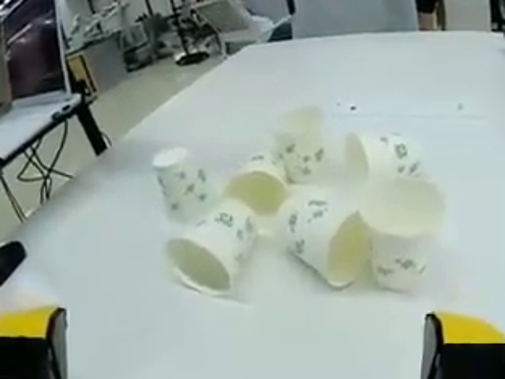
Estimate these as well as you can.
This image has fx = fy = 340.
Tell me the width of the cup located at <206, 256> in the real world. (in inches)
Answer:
2.4 inches
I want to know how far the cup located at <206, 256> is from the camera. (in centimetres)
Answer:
30.6 centimetres
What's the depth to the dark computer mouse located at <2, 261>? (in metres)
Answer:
0.422 metres
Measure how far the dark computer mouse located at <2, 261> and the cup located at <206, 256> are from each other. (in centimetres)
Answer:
37.2 centimetres
